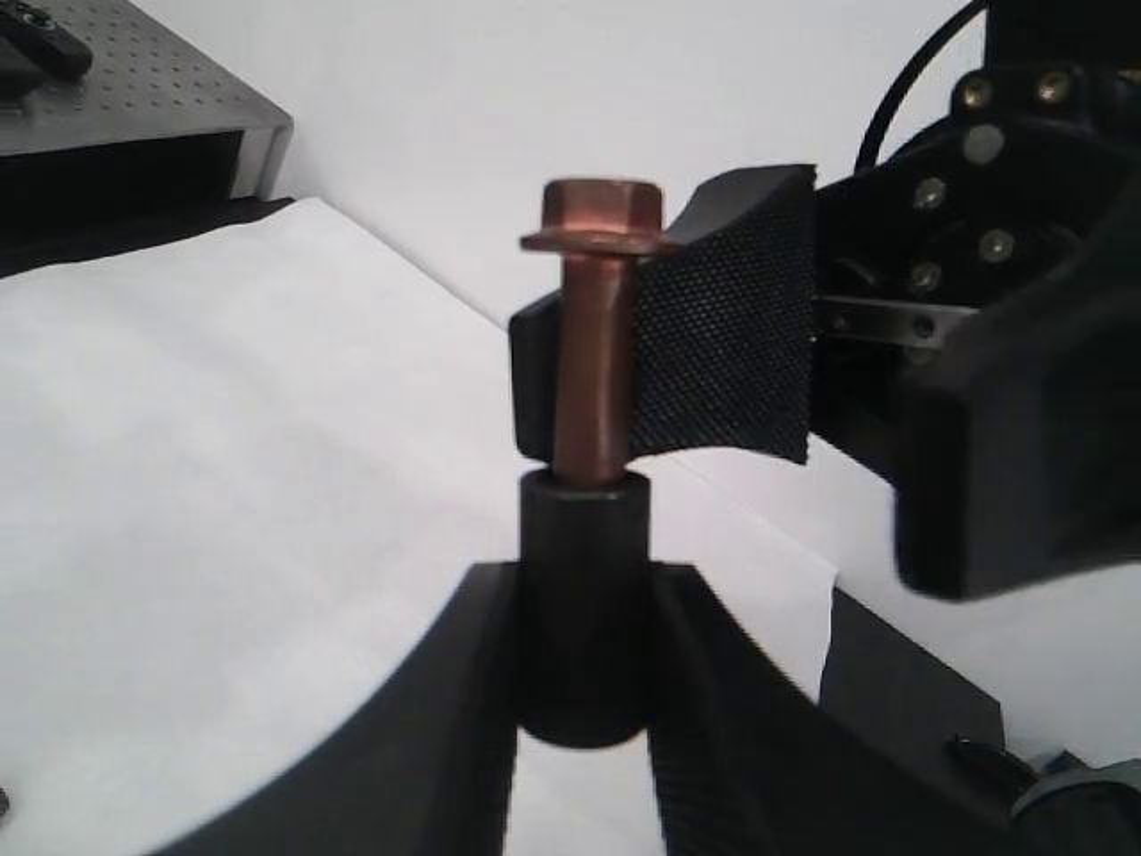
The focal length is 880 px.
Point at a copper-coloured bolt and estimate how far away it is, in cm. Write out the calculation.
Pixel: (599, 223)
Opposite edges: (587, 178), (626, 463)
Size in pixels = sqrt((626 - 587)**2 + (463 - 178)**2) = 288 px
True size ~ 3.6 cm
Depth = focal length * true size / size in pixels = 880 * 3.6 / 288 = 11.0 cm
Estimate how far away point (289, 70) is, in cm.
76.2
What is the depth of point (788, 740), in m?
0.074
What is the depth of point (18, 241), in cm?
56.5
